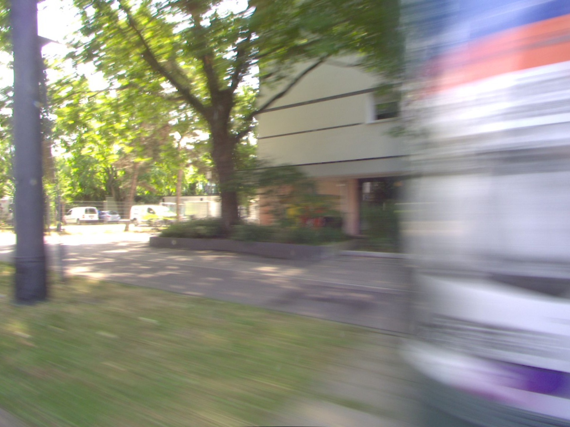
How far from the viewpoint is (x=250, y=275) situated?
6918 millimetres

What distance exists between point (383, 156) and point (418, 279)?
927 centimetres

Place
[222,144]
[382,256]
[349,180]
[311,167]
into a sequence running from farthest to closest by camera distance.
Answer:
[349,180] > [311,167] > [222,144] > [382,256]

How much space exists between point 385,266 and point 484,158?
620 cm

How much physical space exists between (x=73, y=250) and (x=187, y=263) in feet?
17.4

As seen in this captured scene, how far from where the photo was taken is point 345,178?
618 inches

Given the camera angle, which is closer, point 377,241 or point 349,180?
point 377,241

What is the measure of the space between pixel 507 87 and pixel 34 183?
6.25 metres

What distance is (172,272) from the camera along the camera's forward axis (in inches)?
292

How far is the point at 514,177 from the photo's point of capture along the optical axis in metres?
1.68

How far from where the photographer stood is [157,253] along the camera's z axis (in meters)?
10.1

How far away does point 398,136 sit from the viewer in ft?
30.5

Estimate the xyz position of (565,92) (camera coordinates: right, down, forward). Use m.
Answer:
(1.24, -0.51, 1.57)

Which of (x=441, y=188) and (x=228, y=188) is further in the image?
(x=228, y=188)

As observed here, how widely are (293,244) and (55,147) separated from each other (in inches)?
221

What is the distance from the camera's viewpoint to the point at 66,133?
15.0m

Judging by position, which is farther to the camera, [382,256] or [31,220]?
[382,256]

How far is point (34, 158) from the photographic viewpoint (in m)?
5.43

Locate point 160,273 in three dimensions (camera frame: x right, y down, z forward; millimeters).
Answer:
(-2612, 1219, 7285)

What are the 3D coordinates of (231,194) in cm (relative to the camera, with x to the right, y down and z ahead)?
(-175, -59, 1135)

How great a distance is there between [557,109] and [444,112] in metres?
0.56

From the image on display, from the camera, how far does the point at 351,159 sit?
15682 millimetres

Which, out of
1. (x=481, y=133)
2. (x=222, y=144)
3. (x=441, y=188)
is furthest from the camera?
(x=222, y=144)
